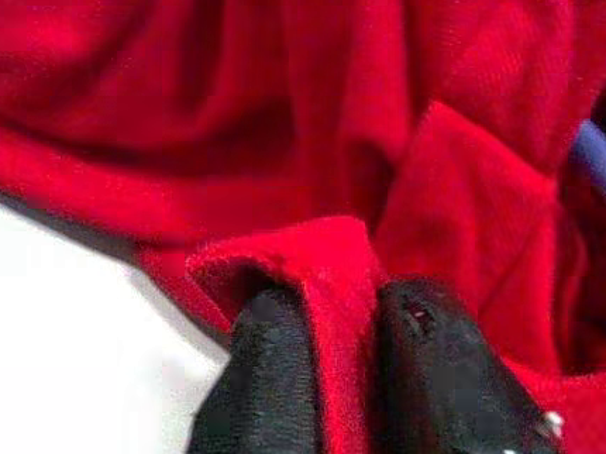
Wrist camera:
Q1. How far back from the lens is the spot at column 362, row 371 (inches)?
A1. 2.8 in

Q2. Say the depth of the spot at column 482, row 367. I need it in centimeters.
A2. 6.5 cm

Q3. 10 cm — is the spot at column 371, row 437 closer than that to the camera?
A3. yep

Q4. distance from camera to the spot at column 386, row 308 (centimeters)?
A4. 7.9 cm

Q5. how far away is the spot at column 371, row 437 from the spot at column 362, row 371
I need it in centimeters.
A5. 0.9 cm

